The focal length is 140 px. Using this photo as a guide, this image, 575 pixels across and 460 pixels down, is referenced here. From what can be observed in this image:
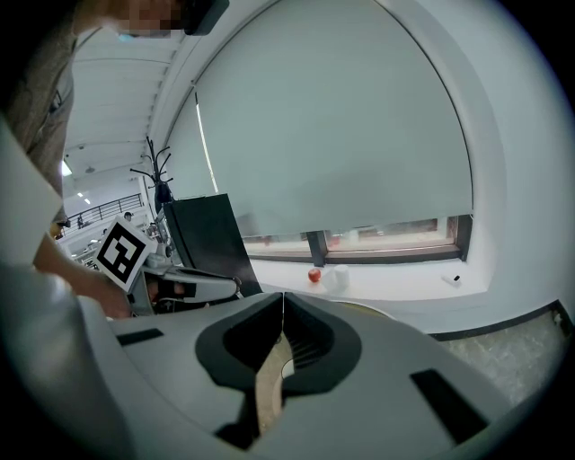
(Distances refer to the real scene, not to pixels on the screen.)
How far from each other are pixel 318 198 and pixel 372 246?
21.07 inches

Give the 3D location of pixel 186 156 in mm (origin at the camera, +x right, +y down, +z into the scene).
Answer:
(-1279, -905, 1385)

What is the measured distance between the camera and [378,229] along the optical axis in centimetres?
93.8

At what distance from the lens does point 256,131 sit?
77.4cm

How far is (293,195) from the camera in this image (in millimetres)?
794

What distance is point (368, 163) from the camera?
0.53 metres

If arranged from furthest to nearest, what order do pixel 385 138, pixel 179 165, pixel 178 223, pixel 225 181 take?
pixel 179 165 → pixel 225 181 → pixel 178 223 → pixel 385 138

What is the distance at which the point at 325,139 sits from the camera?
59.1 centimetres

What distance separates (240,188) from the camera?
1017 mm

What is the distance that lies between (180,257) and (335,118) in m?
1.03

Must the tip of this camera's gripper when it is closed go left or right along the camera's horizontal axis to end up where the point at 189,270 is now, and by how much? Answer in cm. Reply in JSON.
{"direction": "left", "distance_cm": 16.0}

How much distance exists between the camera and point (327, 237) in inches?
38.62

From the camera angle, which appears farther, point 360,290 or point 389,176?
point 360,290

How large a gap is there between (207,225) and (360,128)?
91.1 centimetres

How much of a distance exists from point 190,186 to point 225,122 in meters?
1.03

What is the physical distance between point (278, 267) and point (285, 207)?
52.1 cm

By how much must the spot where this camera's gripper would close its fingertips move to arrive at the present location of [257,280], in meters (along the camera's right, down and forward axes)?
(-0.211, 0.339, 0.849)

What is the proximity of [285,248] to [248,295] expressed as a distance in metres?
0.60

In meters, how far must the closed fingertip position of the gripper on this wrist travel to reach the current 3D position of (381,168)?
0.67

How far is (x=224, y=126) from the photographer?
902 millimetres

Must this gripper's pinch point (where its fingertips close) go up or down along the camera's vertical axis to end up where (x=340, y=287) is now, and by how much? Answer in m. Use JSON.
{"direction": "down", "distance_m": 0.268}

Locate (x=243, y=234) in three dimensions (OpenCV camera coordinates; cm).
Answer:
(-38.2, 5.6, 117.7)

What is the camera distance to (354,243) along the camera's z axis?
0.98m

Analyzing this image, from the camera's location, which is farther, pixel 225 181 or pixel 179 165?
pixel 179 165

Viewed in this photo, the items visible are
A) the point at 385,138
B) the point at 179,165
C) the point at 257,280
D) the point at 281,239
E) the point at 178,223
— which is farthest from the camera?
the point at 179,165

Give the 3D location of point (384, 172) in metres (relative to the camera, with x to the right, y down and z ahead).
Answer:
(0.435, -0.248, 0.503)

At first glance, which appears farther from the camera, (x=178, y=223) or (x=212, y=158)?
(x=212, y=158)
